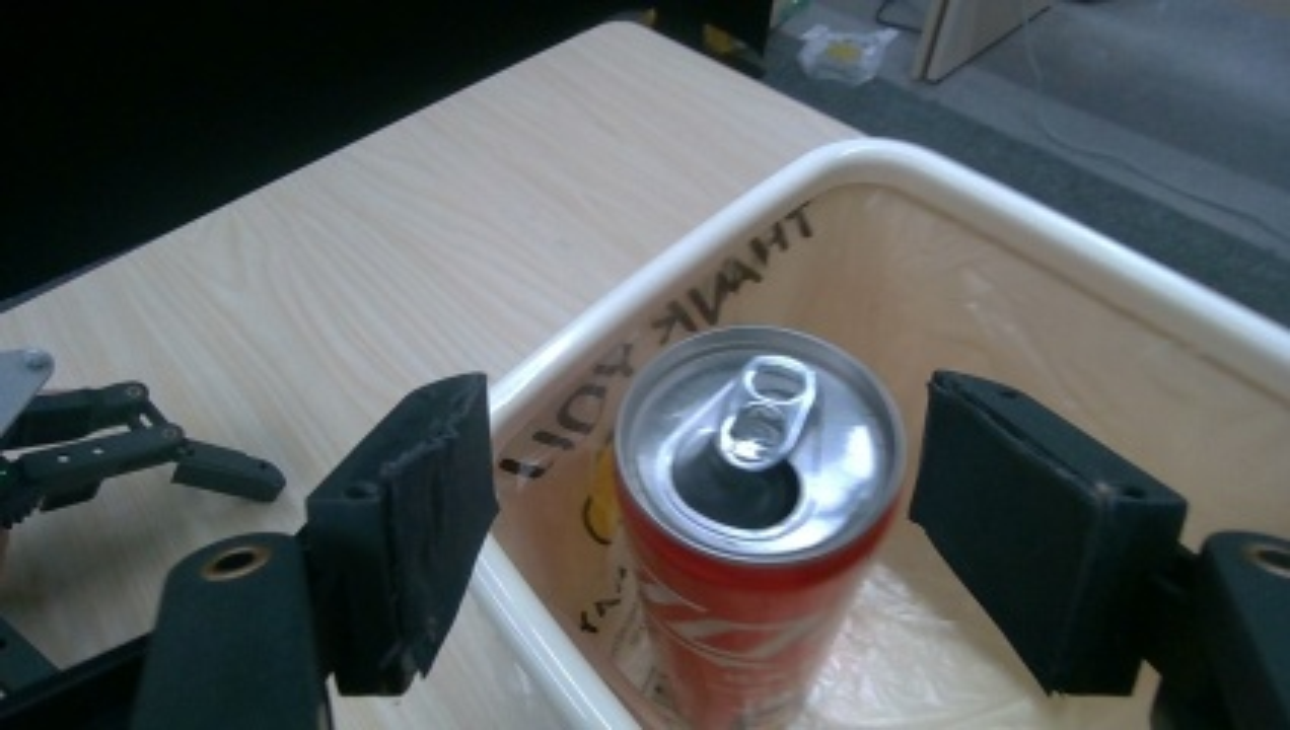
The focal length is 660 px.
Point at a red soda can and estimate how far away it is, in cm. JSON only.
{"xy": [759, 448], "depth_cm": 12.5}
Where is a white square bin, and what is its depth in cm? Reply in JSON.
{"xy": [880, 250], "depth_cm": 20.0}
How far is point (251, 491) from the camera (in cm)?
28.2
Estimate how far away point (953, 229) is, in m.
0.180
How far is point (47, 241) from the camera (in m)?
0.615
